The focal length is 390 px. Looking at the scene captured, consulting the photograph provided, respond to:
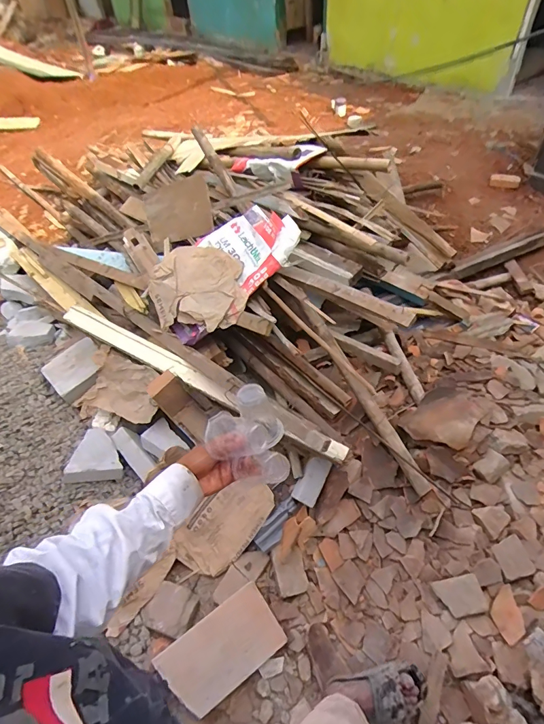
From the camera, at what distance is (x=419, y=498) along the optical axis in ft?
4.765

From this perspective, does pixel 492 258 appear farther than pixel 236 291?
Yes

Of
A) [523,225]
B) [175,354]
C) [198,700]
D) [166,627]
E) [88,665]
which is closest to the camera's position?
[88,665]

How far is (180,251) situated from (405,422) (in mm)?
1190

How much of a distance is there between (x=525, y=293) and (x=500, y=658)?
1597 mm

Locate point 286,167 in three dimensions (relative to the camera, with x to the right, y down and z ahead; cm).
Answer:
(7.1, -94.7, 190.7)

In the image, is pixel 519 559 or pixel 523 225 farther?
pixel 523 225

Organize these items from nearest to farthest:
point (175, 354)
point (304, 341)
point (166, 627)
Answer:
point (166, 627) < point (175, 354) < point (304, 341)

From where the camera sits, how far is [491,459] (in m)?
1.482

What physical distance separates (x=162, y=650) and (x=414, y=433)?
1.115 m

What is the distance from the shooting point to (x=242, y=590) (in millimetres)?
1272

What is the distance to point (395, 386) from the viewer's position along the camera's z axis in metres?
1.694

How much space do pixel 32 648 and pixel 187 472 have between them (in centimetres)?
34.1

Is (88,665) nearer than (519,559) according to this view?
Yes

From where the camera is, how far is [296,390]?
169.2cm

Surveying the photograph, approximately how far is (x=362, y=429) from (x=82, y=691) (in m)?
1.368

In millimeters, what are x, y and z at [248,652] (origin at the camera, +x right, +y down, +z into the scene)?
(-71, 877, 1184)

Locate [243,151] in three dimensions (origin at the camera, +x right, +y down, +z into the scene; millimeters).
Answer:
(-161, -1202, 2240)

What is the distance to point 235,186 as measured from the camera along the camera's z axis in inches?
77.76

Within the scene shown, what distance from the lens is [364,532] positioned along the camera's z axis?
142.4 cm

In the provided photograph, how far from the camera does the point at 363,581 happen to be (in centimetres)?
134.4

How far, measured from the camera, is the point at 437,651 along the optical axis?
1.197m

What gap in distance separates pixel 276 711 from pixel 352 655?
27.4 centimetres
